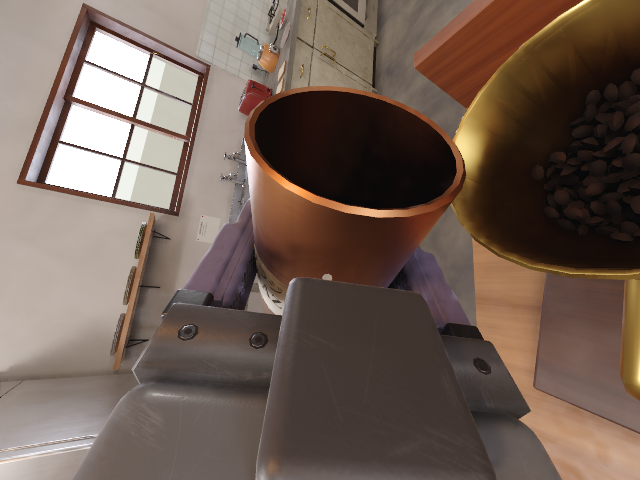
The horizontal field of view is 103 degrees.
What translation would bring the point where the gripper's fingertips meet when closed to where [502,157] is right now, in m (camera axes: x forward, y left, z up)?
(0.004, -0.112, 0.046)

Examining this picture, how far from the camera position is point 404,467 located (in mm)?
32

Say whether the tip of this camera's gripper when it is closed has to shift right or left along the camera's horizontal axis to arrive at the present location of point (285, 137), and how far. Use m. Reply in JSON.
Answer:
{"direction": "left", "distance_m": 0.019}

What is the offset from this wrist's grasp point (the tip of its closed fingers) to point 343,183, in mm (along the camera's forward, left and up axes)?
(-14, -9, 25)

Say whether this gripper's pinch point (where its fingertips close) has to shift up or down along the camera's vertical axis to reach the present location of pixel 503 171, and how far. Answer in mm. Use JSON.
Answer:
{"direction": "up", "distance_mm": 38}

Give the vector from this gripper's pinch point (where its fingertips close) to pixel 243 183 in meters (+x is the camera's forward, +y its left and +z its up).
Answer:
(1.866, 0.611, 0.442)

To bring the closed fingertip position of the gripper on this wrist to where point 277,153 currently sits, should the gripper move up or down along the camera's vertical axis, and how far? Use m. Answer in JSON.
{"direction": "up", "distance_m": 0.031}

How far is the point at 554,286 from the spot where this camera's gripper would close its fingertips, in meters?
0.358

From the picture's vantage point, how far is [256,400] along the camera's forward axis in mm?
54

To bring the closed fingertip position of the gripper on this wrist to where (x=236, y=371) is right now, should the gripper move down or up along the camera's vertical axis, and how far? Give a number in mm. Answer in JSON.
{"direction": "down", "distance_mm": 37}

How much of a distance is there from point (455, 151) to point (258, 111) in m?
0.069

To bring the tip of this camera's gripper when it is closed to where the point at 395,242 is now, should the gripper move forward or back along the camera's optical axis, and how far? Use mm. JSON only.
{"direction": "back", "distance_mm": 83}

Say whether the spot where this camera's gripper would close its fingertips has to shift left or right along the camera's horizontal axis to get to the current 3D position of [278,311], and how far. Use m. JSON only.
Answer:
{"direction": "left", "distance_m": 0.025}

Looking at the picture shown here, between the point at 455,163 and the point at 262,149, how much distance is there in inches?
2.72

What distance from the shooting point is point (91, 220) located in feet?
5.135

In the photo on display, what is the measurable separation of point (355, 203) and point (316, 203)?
0.299ft

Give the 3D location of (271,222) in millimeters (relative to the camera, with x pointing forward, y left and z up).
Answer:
(81, 15, 6)

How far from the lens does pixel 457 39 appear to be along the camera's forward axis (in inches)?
15.22

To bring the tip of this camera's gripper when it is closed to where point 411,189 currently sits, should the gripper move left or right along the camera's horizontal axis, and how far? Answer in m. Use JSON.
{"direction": "right", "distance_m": 0.037}

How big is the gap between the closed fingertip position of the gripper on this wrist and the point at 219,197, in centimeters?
201.9
